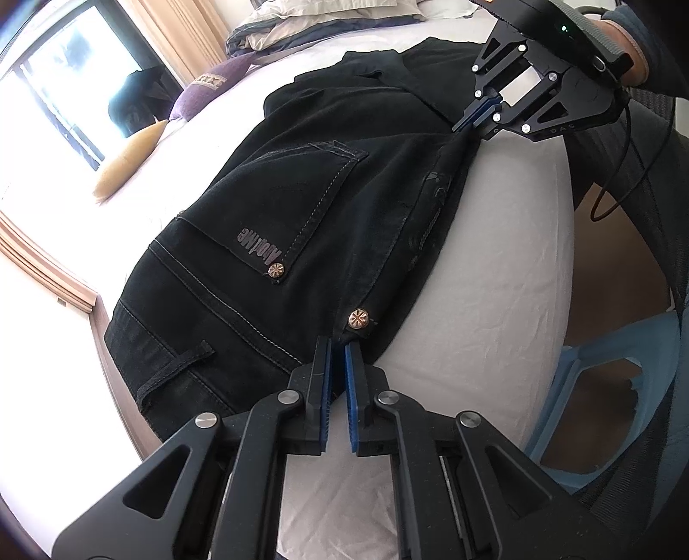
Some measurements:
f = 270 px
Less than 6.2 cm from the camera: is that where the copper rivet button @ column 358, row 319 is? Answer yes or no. No.
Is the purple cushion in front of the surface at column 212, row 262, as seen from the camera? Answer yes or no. No.
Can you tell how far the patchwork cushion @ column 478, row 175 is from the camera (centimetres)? No patchwork cushion in view, so I can't say.
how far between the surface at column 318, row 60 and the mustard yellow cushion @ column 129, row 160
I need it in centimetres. Just about 73 cm.
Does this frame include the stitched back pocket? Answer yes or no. Yes.
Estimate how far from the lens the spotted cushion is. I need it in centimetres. I'd need a view that shows the spotted cushion, and this one doesn't.
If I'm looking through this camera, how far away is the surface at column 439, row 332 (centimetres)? 12 cm from the camera.
